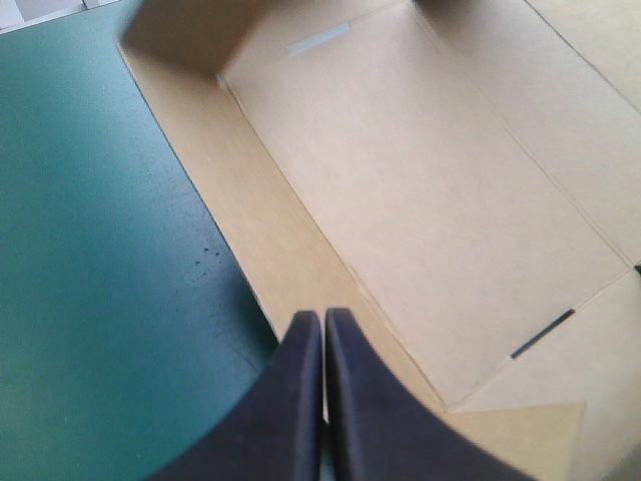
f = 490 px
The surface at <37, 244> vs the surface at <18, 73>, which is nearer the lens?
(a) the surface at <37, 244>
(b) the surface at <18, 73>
a
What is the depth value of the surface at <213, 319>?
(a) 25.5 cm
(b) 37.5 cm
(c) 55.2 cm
b
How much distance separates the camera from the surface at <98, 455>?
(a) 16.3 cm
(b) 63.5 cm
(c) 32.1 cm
c
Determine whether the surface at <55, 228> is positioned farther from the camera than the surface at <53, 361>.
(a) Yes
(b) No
a
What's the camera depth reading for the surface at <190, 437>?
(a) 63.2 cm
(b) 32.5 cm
b
